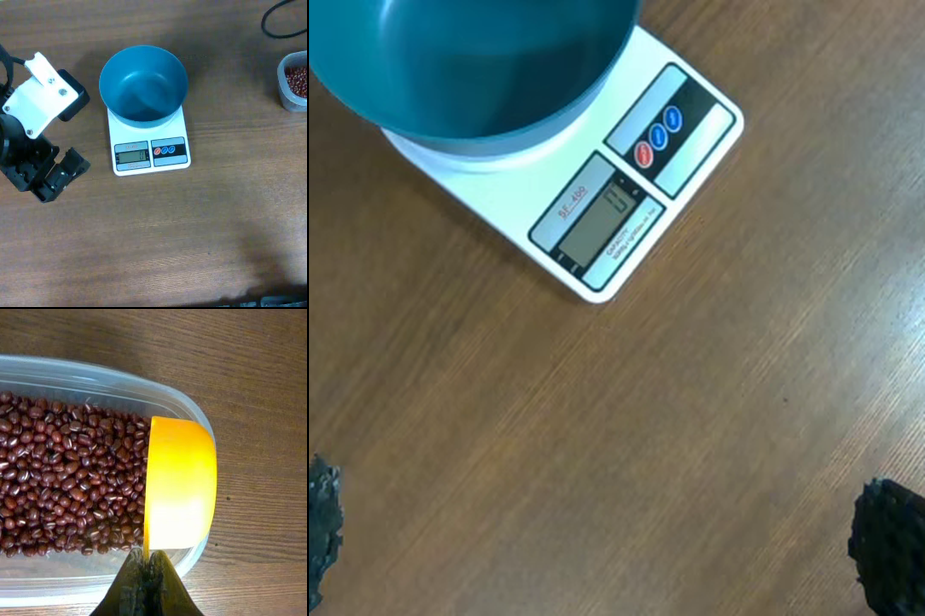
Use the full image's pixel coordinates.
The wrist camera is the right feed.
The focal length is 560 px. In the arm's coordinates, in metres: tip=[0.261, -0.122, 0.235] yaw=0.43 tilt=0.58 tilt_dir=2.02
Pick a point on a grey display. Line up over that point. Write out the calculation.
Grey display: at (602, 216)
Going straight down, the gripper lands at: (606, 413)
Offset right in the image ≈ -0.003 m
Offset up in the image ≈ 0.117 m
Image right, in the arm's axes = (cos(yaw), sin(yaw)) = (cos(0.43), sin(0.43)) = (0.909, 0.417)
Image up, in the arm's axes = (-sin(yaw), cos(yaw)) = (-0.417, 0.909)
Move = offset right × image right + offset up × image up = -0.003 × (0.909, 0.417) + 0.117 × (-0.417, 0.909) = (-0.052, 0.105) m
New position = tip + move = (0.261, -0.122) + (-0.052, 0.105) = (0.209, -0.017) m
Length of the move = √((-0.052)² + 0.105²) = 0.117 m
Lined up before moving (within 0.02 m)? 0.117 ≥ 0.02, so no
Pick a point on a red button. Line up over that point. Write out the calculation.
Red button: at (645, 153)
Going straight down, the gripper lands at: (606, 413)
Offset right in the image ≈ 0.022 m
Offset up in the image ≈ 0.156 m
Image right, in the arm's axes = (cos(yaw), sin(yaw)) = (cos(0.43), sin(0.43)) = (0.909, 0.417)
Image up, in the arm's axes = (-sin(yaw), cos(yaw)) = (-0.417, 0.909)
Move = offset right × image right + offset up × image up = 0.022 × (0.909, 0.417) + 0.156 × (-0.417, 0.909) = (-0.045, 0.151) m
New position = tip + move = (0.261, -0.122) + (-0.045, 0.151) = (0.216, 0.029) m
Length of the move = √((-0.045)² + 0.151²) = 0.158 m
Lined up before moving (within 0.02 m)? 0.158 ≥ 0.02, so no
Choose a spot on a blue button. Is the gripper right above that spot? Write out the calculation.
Blue button: at (670, 126)
Going straight down, the gripper lands at: (606, 413)
Offset right in the image ≈ 0.038 m
Offset up in the image ≈ 0.174 m
Image right, in the arm's axes = (cos(yaw), sin(yaw)) = (cos(0.43), sin(0.43)) = (0.909, 0.417)
Image up, in the arm's axes = (-sin(yaw), cos(yaw)) = (-0.417, 0.909)
Move = offset right × image right + offset up × image up = 0.038 × (0.909, 0.417) + 0.174 × (-0.417, 0.909) = (-0.038, 0.174) m
New position = tip + move = (0.261, -0.122) + (-0.038, 0.174) = (0.223, 0.052) m
Length of the move = √((-0.038)² + 0.174²) = 0.178 m
Lined up (within 0.02 m)? 0.178 ≥ 0.02, so no
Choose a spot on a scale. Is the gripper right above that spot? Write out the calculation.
Scale: at (494, 194)
Going straight down, the gripper lands at: (606, 413)
Offset right in the image ≈ -0.067 m
Offset up in the image ≈ 0.128 m
Image right, in the arm's axes = (cos(yaw), sin(yaw)) = (cos(0.43), sin(0.43)) = (0.909, 0.417)
Image up, in the arm's axes = (-sin(yaw), cos(yaw)) = (-0.417, 0.909)
Move = offset right × image right + offset up × image up = -0.067 × (0.909, 0.417) + 0.128 × (-0.417, 0.909) = (-0.114, 0.088) m
New position = tip + move = (0.261, -0.122) + (-0.114, 0.088) = (0.147, -0.034) m
Length of the move = √((-0.114)² + 0.088²) = 0.144 m
Lined up (within 0.02 m)? 0.144 ≥ 0.02, so no
